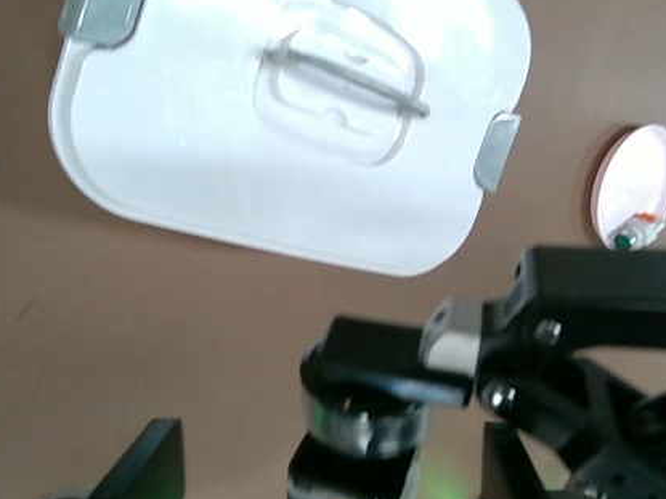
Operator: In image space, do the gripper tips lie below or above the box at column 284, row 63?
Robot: In the picture, the gripper tips are below the box at column 284, row 63.
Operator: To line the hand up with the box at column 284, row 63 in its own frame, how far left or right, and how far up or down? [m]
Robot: To line the gripper up with the box at column 284, row 63 in its own frame, it should move 0.04 meters to the left and 0.15 meters up.
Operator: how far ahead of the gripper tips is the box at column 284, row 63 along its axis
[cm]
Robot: Approximately 23 centimeters.
